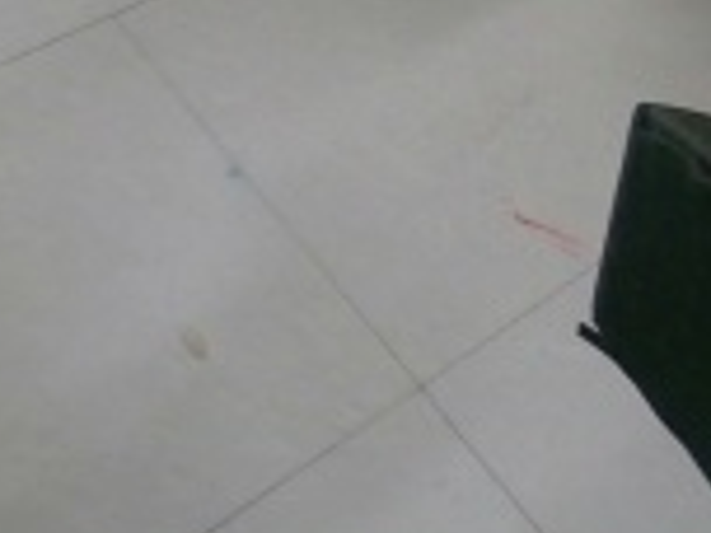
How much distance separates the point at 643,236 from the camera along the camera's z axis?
10.5 cm

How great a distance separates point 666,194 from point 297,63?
112 mm

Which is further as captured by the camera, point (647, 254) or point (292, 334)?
point (292, 334)

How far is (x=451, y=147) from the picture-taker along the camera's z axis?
7.86 inches

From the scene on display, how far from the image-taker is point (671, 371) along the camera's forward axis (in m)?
0.102

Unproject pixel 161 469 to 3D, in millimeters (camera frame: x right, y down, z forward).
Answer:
(-30, 31, 153)

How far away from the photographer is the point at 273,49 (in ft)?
0.657

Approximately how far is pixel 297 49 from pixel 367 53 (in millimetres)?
14

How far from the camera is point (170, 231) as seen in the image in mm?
174

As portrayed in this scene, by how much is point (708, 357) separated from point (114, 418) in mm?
91

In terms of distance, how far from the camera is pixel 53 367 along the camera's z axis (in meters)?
0.156

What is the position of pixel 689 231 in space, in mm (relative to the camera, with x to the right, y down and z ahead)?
(29, -3, 98)

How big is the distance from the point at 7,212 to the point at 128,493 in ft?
0.175

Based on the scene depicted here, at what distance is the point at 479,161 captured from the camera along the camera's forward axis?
0.655 feet

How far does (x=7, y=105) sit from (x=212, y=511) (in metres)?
0.083

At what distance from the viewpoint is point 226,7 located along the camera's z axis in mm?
203

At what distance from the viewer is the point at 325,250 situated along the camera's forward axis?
0.181 m

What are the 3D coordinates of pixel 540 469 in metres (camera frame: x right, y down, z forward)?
(0.028, 0.033, 0.171)
